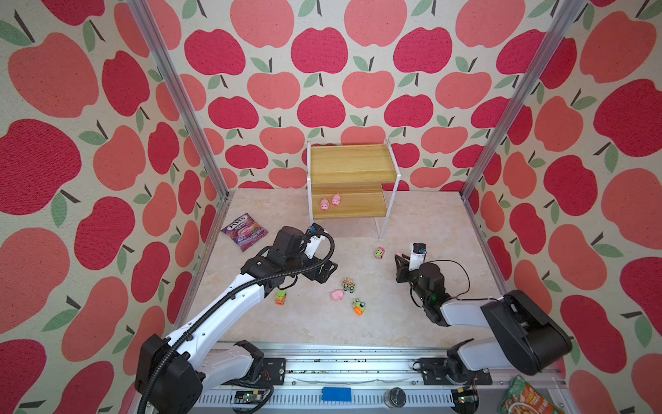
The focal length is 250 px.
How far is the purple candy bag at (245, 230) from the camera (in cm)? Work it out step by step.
Edge pixels: (235, 241), (255, 220)
Real span: about 11.8 cm
Span in pixels = sqrt((255 - 235)^2 + (241 - 220)^2) = 29 px
Distance from the camera = focal length * real span / span in pixels = 250 * 11.8 / 29 = 101.7 cm
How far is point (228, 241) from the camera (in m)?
1.052
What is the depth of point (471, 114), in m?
0.982
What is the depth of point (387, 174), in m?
0.831
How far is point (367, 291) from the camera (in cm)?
91.9
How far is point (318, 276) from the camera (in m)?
0.700
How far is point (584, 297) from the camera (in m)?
0.678
